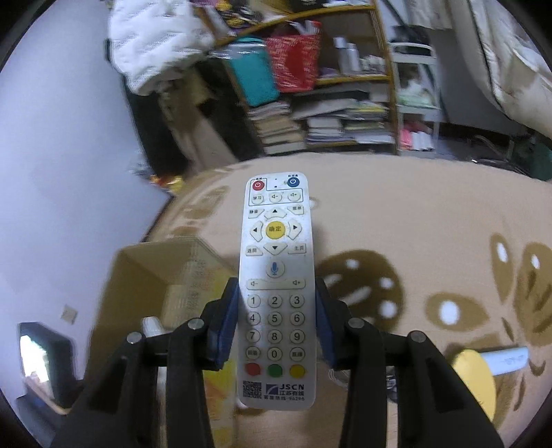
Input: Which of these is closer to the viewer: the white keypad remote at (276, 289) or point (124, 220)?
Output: The white keypad remote at (276, 289)
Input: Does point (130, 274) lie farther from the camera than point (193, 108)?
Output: No
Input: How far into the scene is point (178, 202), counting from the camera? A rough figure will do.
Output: ~48 cm
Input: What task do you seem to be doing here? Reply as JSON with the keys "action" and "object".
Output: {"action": "holding up", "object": "remote control"}
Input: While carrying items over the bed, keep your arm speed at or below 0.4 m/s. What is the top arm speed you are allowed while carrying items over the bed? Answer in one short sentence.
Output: The top arm speed allowed is 0.4 m/s.
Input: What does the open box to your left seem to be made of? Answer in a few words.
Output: Brown cardboard
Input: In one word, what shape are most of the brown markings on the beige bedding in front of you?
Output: Rounded
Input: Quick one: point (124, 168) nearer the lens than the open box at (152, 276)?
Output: No
